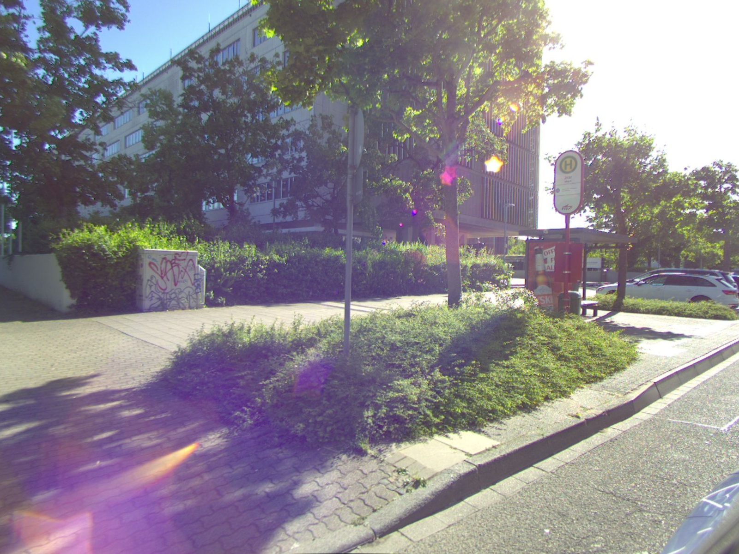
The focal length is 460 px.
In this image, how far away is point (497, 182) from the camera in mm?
41813

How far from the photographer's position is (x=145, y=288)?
11036 mm

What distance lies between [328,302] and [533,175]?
1516 inches

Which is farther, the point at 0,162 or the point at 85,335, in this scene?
the point at 0,162

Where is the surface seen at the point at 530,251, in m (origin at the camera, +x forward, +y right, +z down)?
(12.11, 4.16, -0.64)

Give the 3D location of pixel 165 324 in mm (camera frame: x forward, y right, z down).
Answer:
(9167, -4157, 930)

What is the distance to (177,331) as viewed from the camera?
8.45 m

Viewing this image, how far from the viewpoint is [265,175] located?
1939cm

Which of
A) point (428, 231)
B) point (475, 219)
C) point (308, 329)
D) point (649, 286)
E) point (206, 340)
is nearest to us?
point (206, 340)

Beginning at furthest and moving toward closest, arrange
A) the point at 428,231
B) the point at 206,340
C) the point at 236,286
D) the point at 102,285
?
the point at 428,231 > the point at 236,286 > the point at 102,285 > the point at 206,340

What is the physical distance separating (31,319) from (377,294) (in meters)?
11.4

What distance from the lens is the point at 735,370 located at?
7596 mm

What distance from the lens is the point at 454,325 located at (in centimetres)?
580

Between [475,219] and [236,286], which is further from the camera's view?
[475,219]

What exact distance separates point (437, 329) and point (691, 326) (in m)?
9.55

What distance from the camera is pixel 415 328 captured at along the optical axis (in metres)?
5.31

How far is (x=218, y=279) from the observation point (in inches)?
510

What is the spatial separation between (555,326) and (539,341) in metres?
0.63

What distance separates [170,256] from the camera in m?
11.5

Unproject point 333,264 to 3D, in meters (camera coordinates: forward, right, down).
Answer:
(16.28, -1.29, -0.42)

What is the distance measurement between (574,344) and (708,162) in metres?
23.6

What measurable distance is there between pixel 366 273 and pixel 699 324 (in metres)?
10.2

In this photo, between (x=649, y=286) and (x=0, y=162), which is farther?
(x=649, y=286)
